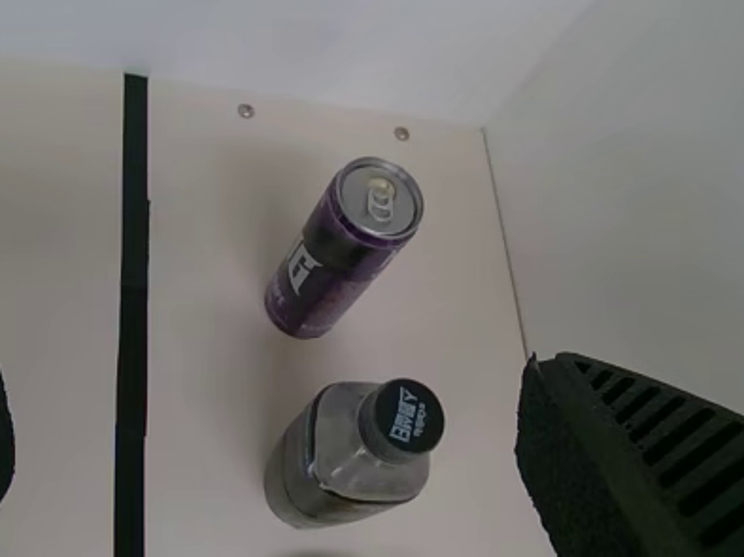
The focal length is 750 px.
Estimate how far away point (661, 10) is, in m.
0.488
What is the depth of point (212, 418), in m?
0.501
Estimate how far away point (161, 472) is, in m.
0.476
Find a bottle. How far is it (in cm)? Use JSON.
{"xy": [344, 461], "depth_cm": 38.1}
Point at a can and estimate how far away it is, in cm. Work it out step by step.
Position in the image: (340, 250)
Edges: (308, 220), (375, 278)
Size in the image = sqrt((375 - 308)**2 + (278 - 220)**2) = 89 px
Actual size ~ 5.4 cm
Depth = focal length * actual size / size in the image = 750 * 5.4 / 89 = 45.5 cm
